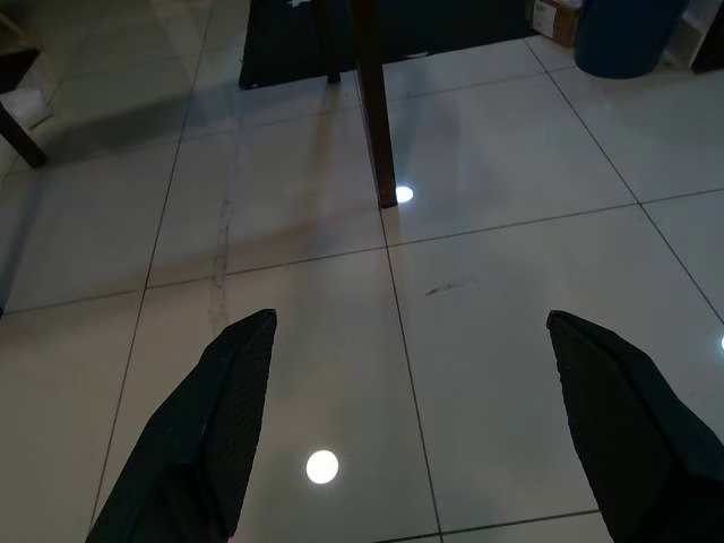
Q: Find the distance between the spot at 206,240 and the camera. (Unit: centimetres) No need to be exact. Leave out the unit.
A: 110
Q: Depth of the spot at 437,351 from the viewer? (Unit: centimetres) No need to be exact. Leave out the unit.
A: 85
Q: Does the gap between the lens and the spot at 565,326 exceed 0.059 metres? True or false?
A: True
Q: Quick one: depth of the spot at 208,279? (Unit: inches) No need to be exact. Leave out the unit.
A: 41
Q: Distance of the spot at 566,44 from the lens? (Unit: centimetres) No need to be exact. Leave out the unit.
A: 132
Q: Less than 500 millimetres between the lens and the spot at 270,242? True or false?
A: False
